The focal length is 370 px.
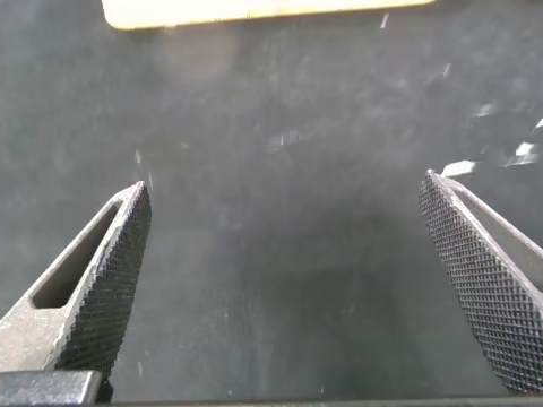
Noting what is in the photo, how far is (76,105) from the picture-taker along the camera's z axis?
0.34 meters

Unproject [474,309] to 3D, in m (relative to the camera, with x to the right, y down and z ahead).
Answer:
(0.054, 0.028, 0.099)

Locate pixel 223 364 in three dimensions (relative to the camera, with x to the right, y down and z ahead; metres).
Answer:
(-0.031, 0.105, 0.236)

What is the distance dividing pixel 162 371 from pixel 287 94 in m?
0.27

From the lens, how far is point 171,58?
1.242 feet

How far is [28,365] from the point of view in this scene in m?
0.06

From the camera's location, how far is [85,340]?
0.254 ft

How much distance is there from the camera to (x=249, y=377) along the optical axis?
0.23m

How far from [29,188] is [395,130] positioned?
32.6 centimetres

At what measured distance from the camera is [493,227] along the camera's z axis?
0.327 feet

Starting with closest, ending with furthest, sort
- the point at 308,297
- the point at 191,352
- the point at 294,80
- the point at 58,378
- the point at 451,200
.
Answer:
the point at 58,378, the point at 451,200, the point at 191,352, the point at 308,297, the point at 294,80

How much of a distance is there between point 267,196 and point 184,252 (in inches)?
3.16

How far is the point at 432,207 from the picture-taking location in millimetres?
120

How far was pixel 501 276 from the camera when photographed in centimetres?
8.7

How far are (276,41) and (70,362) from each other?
0.39m

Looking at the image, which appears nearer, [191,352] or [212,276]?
[191,352]

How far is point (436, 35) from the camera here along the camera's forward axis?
409 mm

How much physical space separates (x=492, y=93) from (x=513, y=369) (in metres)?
0.36

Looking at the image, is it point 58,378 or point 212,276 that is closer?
point 58,378

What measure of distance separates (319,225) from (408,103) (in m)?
0.17

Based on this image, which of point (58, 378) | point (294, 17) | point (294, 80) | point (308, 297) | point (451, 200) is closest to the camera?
point (58, 378)

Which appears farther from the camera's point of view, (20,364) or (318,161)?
(318,161)

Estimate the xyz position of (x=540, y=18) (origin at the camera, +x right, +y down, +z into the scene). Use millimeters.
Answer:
(306, -211, 426)
